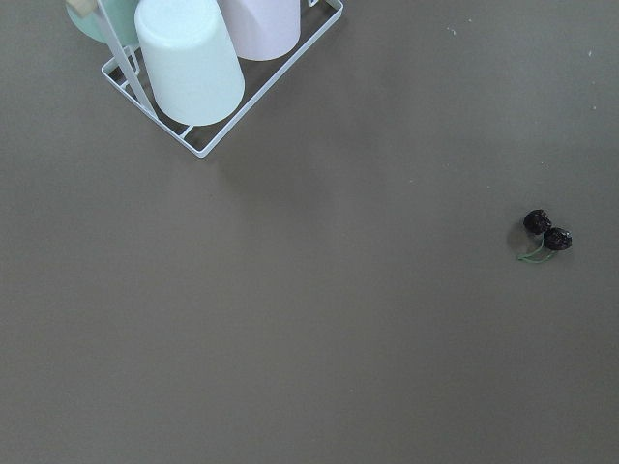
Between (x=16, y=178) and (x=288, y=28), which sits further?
(x=16, y=178)

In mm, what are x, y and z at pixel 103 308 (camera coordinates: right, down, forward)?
(-189, 68, 412)

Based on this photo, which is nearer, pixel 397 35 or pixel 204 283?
pixel 204 283

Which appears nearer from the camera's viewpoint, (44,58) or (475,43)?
(44,58)

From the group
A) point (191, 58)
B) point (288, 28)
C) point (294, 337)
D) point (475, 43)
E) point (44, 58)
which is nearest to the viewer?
point (191, 58)

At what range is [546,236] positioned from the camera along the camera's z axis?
454 mm

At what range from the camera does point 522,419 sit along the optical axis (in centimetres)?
43.0

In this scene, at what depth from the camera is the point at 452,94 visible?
491 mm

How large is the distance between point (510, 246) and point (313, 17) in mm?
322

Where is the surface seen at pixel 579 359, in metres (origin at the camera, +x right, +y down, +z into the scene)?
(0.269, 0.124, 0.447)

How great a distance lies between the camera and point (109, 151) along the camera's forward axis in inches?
17.38

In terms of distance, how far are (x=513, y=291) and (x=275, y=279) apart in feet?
0.786

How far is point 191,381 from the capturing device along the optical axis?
407 mm

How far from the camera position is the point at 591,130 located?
1.637 feet

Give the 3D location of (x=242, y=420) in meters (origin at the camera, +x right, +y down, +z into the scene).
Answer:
(-0.061, 0.168, 0.405)

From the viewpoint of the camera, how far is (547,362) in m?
0.443

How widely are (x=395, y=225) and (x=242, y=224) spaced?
15.3 centimetres

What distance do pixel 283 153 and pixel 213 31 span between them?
0.167 metres

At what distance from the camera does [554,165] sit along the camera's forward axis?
486 millimetres

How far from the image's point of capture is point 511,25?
516 millimetres

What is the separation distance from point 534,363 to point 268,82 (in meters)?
0.389

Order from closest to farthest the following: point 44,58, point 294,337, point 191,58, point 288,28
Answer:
point 191,58, point 288,28, point 294,337, point 44,58

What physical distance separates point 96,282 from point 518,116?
0.468 metres
